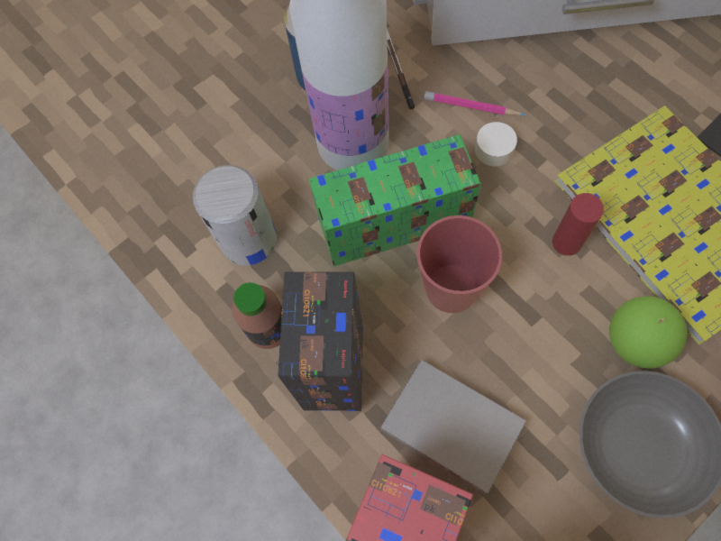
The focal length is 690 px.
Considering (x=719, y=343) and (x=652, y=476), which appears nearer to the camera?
(x=652, y=476)

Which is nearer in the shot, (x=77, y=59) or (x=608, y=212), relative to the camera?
(x=608, y=212)

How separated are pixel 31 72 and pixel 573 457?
2.664ft

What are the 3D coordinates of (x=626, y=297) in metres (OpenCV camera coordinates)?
(0.291, 0.029, 0.754)

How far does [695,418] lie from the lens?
687 mm

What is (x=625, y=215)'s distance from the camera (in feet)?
2.530

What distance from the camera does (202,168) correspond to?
0.838 metres

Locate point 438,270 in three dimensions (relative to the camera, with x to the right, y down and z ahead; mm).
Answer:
(87, 1, 771)

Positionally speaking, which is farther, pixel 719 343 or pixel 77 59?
pixel 77 59

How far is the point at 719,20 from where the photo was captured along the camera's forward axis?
2.881 ft

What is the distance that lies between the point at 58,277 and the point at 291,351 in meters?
1.233

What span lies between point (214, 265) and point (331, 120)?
21.4 cm

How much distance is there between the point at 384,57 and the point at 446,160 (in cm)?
12.2

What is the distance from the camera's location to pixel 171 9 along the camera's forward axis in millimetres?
928

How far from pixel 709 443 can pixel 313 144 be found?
0.540m

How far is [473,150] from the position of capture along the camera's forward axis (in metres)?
0.828

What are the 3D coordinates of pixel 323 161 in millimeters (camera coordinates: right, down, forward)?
(-44, -131, 833)

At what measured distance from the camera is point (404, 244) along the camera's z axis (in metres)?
0.786

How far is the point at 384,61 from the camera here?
0.675 metres

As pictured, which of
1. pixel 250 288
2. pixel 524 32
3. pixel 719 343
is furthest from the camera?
pixel 524 32

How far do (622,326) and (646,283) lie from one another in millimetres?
97

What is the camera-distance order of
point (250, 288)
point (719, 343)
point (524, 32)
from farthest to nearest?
point (524, 32)
point (719, 343)
point (250, 288)

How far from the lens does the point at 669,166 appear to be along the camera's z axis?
79.0 centimetres
